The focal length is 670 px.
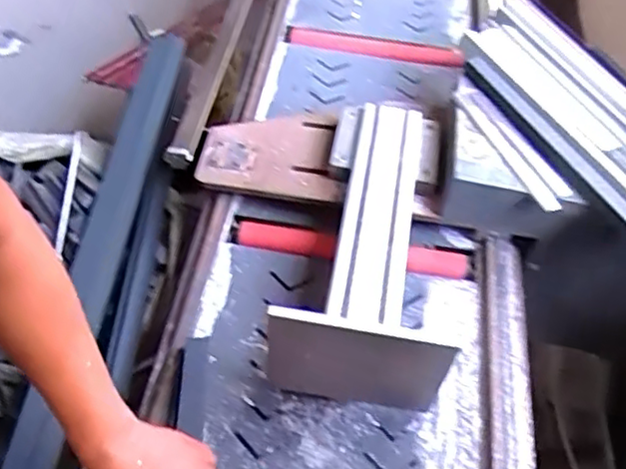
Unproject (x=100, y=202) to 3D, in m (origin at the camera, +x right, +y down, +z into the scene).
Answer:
(-0.313, -0.048, 0.983)

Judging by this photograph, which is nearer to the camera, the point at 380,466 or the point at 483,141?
the point at 380,466

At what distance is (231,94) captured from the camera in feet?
5.28

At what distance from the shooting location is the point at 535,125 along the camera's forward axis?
87.7 centimetres

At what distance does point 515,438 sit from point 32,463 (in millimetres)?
516

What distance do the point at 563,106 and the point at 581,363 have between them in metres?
0.85

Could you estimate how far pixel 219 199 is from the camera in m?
0.90

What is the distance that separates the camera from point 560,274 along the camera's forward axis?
0.91m

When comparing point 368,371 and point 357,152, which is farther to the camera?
point 357,152

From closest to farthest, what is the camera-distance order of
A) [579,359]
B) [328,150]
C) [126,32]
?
[328,150]
[579,359]
[126,32]

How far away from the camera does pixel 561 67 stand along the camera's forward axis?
967mm

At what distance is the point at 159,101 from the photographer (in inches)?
42.00

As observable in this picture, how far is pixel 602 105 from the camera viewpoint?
0.93 metres

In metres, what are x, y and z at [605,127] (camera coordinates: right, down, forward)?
(0.390, -0.143, 0.889)

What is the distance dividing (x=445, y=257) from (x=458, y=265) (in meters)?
0.02

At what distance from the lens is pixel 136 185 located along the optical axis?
3.303 feet

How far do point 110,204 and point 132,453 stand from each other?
0.49 m

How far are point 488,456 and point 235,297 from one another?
13.40 inches

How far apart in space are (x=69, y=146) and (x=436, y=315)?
60.5 cm

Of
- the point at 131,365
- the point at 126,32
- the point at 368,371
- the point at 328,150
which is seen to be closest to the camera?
the point at 368,371

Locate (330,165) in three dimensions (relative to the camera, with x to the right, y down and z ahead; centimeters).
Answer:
(2.4, -9.4, 90.6)

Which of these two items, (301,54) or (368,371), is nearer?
(368,371)

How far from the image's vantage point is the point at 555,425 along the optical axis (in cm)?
143.3
